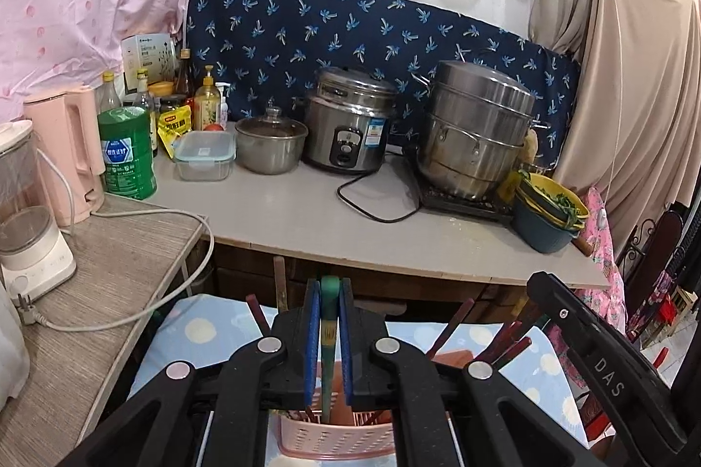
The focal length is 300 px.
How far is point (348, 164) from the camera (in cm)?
76.8
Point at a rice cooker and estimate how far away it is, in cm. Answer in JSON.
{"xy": [350, 109], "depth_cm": 69.9}
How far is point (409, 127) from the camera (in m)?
1.028
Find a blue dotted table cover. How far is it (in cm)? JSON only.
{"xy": [204, 329], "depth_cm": 38.7}
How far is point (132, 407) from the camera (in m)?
0.050
